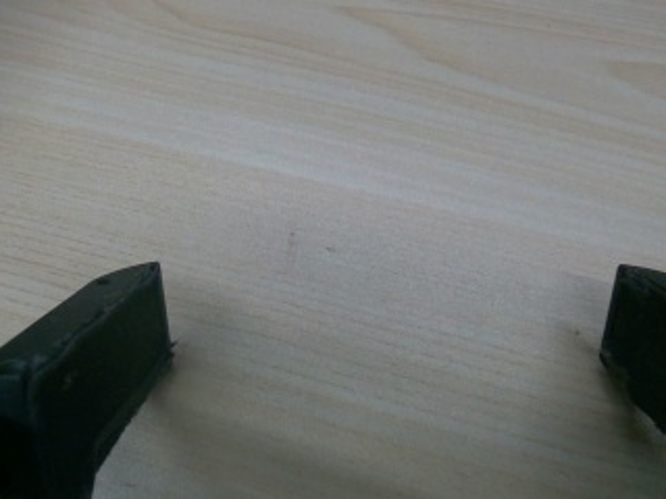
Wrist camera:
The spot at [629, 450] is at a depth of 4.4 inches.
In this image, the depth of the spot at [73, 28] is roughly 7.2 inches.
Looking through the camera, the spot at [633, 260] is about 5.3 inches away.
The spot at [59, 107] lies at roughly 6.5 inches from the camera.
Relative to the camera, the spot at [119, 194] sits at a depth of 5.8 inches.
The spot at [146, 464] sits 3.7 inches from the camera.
